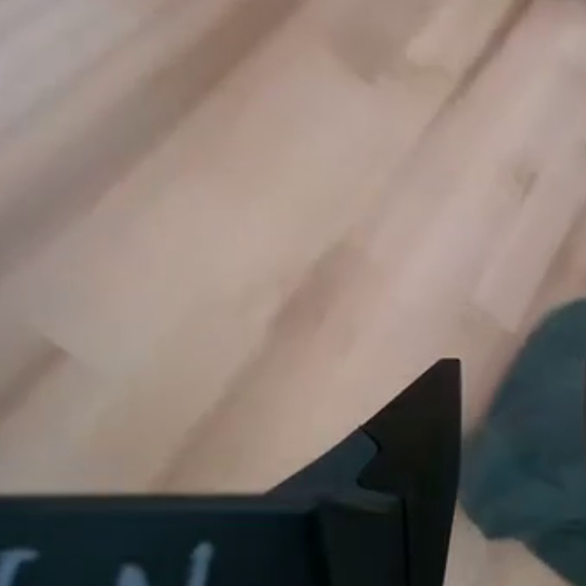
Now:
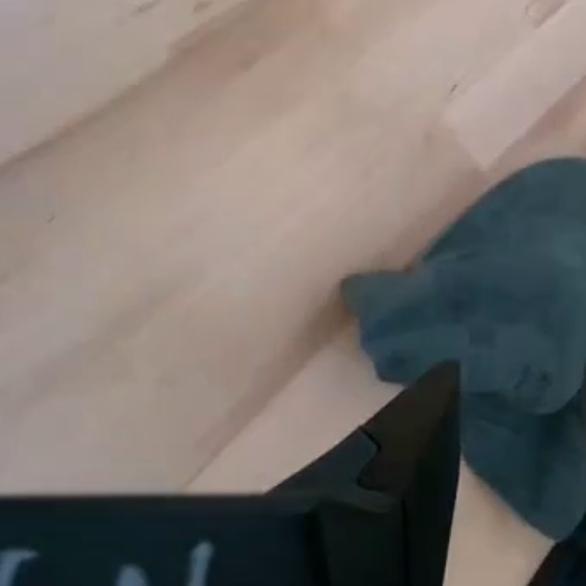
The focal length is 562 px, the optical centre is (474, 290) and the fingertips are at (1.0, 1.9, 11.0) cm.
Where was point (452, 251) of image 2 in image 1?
[506, 409]
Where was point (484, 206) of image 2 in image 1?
[523, 363]
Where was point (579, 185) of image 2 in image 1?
out of view
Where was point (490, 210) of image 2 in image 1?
[528, 364]
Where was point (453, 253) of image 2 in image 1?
[508, 410]
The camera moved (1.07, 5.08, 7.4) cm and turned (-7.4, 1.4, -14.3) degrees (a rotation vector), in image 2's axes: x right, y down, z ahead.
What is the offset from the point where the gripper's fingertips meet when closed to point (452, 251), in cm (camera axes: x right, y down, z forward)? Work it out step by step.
Same point in image 1: (506, 409)
Lens distortion: small
Corrected for the turn = (506, 409) rotated by (7.4, -1.4, 14.3) degrees = (471, 338)
Disparity in y = 338 - 251 = 87 px
Pixels from centre = 338 - 290 = 48 px
Depth = (focal length * move down - pixels from centre * move ahead) / disparity = (562 * 5.08 - 48 * 7.4) / 87 = (2854.96 - 355.2) / 87 = 2499.76 / 87 = 28.7 cm
Right of the camera = (x - centre x) * depth / focal length = (452 - 474) * 28.7 / 562 = -1.1 cm
Down from the camera = (y - centre y) * depth / focal length = (251 - 290) * 28.7 / 562 = -2.0 cm
From the fingertips = (right, down, depth) - fingertips = (-1.1, -2.0, 28.7) - (1.0, 1.9, 11.0) = (-2.1, -3.9, 17.7) cm
If I closed now, would that point be between the fingertips? no
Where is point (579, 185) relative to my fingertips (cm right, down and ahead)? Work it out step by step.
Same point in image 1: out of view, so can't triangulate
Depth ~ 32.8 cm
Right of the camera = (x - centre x) * depth / focal length = (579 - 474) * 32.8 / 562 = 6.1 cm
Down from the camera = (y - centre y) * depth / focal length = (185 - 290) * 32.8 / 562 = -6.1 cm
From the fingertips = (right, down, depth) - fingertips = (6.1, -6.1, 32.8) - (1.0, 1.9, 11.0) = (5.1, -8.0, 21.8) cm
If I closed now, would that point be between the fingertips? no
